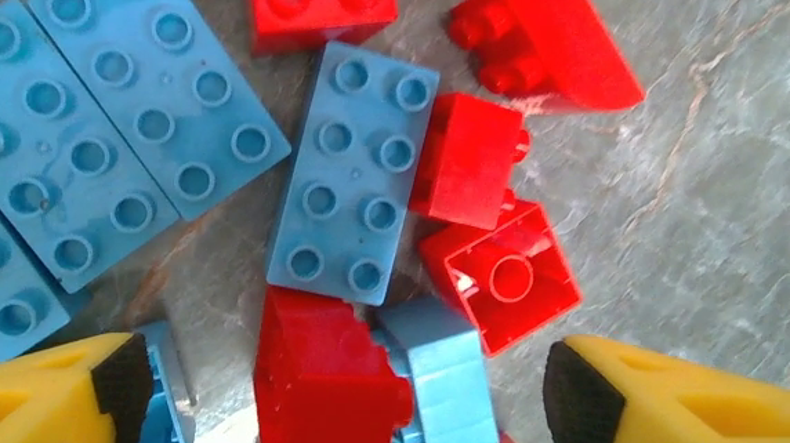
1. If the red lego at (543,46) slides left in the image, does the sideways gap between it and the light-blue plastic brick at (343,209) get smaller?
yes
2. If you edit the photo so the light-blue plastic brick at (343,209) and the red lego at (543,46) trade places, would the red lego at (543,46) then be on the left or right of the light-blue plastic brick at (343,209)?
left
